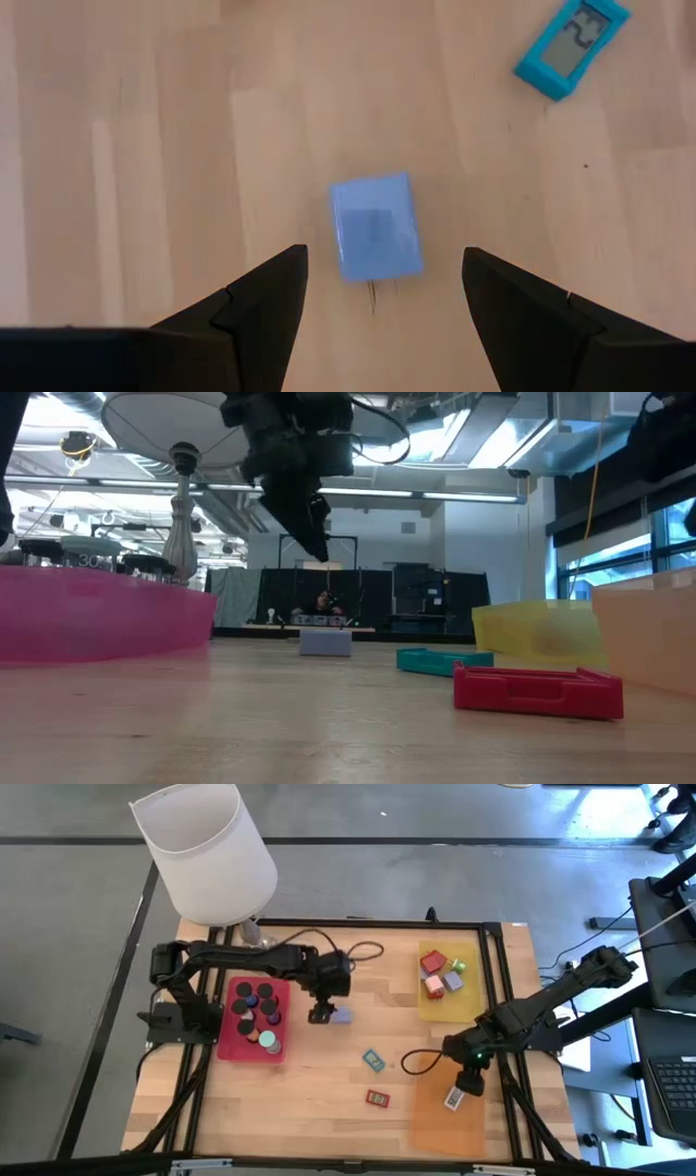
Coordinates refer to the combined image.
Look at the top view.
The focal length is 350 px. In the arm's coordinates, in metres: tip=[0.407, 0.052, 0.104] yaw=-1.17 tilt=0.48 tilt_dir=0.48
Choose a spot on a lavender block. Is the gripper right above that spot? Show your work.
Lavender block: pixel (374, 227)
Where the gripper would land: (377, 254)
Offset right in the picture ~ -0.001 m
Offset up in the picture ~ 0.013 m
Picture right, in the arm's axes = (cos(yaw), sin(yaw)) = (cos(-1.17), sin(-1.17)) = (0.390, -0.921)
Picture up, in the arm's axes = (-sin(yaw), cos(yaw)) = (0.921, 0.390)
Move = offset right * picture right + offset up * picture up = -0.001 * (0.390, -0.921) + 0.013 * (0.921, 0.390) = (0.012, 0.006) m
New position = tip + move = (0.407, 0.052) + (0.012, 0.006) = (0.419, 0.058) m
Length of the move = sqrt(0.012**2 + 0.006**2) = 0.013 m
Lined up (within 0.02 m)? 0.013 < 0.02, so yes
